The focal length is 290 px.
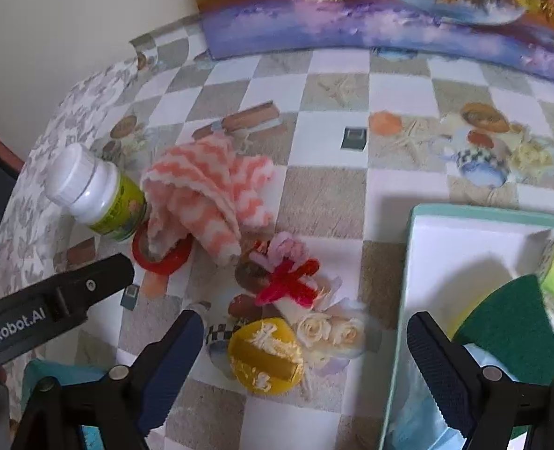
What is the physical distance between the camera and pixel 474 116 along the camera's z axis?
8.35 inches

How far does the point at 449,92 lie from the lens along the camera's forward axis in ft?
0.754

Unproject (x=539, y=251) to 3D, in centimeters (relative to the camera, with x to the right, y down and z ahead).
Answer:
(20.1, 1.9, 15.2)

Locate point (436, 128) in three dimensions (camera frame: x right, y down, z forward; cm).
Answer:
(14.0, -8.8, 21.8)

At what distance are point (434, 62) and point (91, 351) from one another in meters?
0.478

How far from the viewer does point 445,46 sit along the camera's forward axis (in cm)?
24.2

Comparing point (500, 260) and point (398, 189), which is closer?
point (500, 260)

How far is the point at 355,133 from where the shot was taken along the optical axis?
237 millimetres

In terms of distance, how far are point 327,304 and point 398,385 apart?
0.073 meters

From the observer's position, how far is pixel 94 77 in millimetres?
490

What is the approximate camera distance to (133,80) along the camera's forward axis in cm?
40.4

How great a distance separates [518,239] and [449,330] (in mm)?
92

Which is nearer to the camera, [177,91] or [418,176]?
[418,176]

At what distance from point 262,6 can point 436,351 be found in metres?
0.368

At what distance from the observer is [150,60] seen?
0.404 metres

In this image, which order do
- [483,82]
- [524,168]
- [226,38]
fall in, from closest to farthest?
[524,168] → [483,82] → [226,38]

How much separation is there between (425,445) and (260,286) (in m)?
0.155

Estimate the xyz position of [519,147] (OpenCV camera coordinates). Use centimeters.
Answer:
(22.1, -7.5, 18.8)

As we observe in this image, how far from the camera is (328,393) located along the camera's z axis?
16.5 centimetres

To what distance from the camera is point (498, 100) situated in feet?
0.694

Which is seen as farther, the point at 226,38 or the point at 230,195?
the point at 226,38

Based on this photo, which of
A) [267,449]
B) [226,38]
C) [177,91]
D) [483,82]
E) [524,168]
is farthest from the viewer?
[177,91]

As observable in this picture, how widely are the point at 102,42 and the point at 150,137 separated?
37.4 centimetres
